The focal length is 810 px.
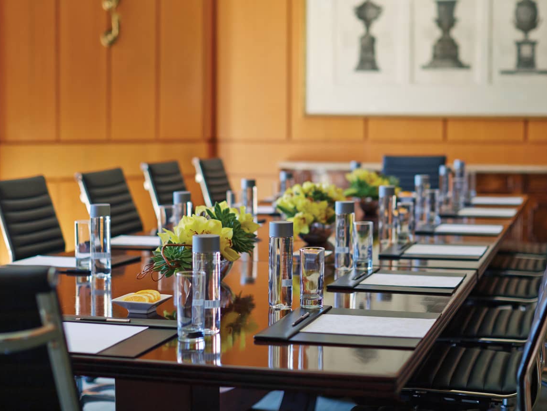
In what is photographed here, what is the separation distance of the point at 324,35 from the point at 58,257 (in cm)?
501

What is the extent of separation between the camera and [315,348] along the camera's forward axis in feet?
6.10

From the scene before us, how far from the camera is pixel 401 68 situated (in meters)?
7.66

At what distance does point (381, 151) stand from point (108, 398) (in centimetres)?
461

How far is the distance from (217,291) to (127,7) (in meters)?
5.49

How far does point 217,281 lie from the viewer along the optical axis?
2041 millimetres

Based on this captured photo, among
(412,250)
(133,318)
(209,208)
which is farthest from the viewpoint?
(412,250)

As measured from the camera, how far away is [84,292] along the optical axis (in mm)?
2587

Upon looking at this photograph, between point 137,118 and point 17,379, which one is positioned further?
point 137,118

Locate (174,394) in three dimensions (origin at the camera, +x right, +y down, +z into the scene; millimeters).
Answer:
(-275, 525, 2250)

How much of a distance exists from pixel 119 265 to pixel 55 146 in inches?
139

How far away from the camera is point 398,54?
7.66 meters

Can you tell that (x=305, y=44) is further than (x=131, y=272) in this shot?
Yes

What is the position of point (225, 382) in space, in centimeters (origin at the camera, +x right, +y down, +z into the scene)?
(-10, 37, 170)

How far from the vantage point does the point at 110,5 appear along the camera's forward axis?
22.5 ft

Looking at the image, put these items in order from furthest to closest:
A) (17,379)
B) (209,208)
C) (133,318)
(209,208) > (133,318) > (17,379)

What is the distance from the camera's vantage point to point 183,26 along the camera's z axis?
7.62m

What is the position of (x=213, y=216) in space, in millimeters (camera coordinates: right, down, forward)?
(-198, 38, 2661)

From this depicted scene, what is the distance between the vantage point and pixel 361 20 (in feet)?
25.3

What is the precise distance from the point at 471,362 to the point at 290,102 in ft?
18.2

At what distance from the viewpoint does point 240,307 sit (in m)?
2.35

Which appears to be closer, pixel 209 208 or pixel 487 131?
pixel 209 208

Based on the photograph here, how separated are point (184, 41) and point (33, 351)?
641cm
